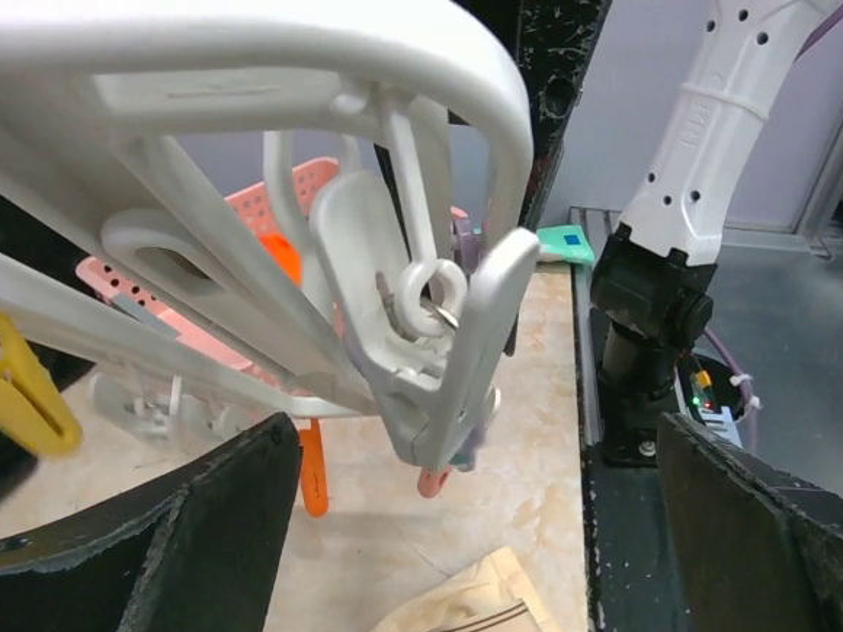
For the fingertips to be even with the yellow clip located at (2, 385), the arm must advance 0.7 cm.
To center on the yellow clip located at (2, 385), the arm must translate left.
